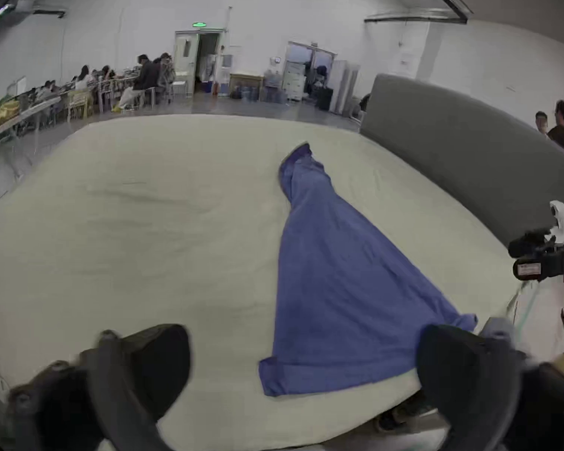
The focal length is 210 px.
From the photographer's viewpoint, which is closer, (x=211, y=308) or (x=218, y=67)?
(x=211, y=308)

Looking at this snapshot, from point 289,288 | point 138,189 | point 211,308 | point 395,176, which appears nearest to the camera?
point 211,308

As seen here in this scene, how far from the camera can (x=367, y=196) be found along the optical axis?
62.1cm

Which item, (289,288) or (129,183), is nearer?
(289,288)

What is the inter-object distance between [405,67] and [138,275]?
9.012 meters

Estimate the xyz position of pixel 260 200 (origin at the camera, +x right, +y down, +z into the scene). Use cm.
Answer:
(-5.1, -6.1, 50.3)

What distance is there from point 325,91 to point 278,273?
7.112 meters

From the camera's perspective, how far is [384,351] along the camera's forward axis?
24.7 cm

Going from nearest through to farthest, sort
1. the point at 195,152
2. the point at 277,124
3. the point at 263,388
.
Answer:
1. the point at 263,388
2. the point at 195,152
3. the point at 277,124

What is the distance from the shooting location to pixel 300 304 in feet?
0.985

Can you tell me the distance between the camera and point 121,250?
31.3 centimetres

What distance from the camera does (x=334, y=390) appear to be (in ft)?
0.675

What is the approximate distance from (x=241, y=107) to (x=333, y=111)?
3296mm

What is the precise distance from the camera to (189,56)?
15.332ft

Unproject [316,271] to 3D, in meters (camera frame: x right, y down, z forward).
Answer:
(0.059, 0.079, 0.355)

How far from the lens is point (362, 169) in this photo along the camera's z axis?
80.0 cm

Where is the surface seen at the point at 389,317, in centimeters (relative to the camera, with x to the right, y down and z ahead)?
(17.3, 15.2, 29.4)

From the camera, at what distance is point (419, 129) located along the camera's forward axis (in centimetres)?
94.2

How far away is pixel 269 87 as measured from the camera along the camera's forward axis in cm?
540.5

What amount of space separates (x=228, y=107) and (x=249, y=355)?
513.9 cm

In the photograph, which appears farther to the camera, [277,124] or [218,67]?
[218,67]

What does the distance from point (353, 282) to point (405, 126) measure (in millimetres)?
1166

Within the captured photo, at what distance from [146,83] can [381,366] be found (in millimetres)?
5101
